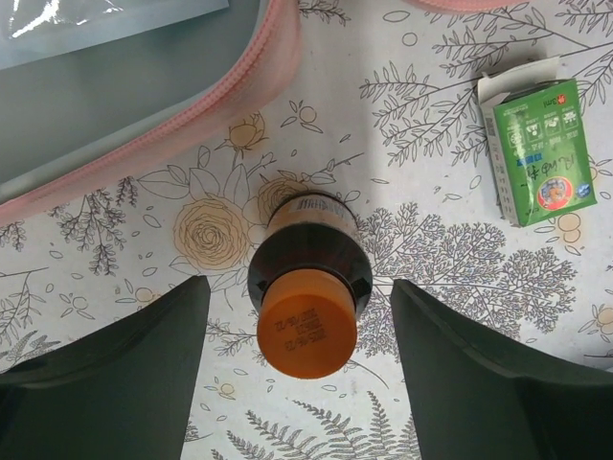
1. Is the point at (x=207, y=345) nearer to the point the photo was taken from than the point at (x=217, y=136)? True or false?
false
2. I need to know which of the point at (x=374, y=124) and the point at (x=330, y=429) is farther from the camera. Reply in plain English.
Ranking the point at (x=374, y=124) and the point at (x=330, y=429) by depth, the farther comes out as the point at (x=330, y=429).
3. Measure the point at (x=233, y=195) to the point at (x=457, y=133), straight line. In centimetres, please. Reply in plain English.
The actual distance between the point at (x=233, y=195) and the point at (x=457, y=133) is close to 11.1 cm.
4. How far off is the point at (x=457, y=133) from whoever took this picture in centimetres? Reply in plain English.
The point at (x=457, y=133) appears at a camera distance of 19.2 cm.
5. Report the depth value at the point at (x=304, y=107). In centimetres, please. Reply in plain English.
In camera coordinates, the point at (x=304, y=107) has a depth of 19.0 cm.
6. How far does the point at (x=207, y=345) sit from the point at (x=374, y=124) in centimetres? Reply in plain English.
Straight-line distance, the point at (x=374, y=124) to the point at (x=207, y=345): 14.7 cm.
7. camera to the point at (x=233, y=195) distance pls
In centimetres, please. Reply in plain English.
The point at (x=233, y=195) is at a depth of 20.3 cm.
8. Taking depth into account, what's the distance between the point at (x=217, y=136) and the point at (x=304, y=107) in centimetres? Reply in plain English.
distance from the point at (x=217, y=136) to the point at (x=304, y=107) is roughly 4.3 cm
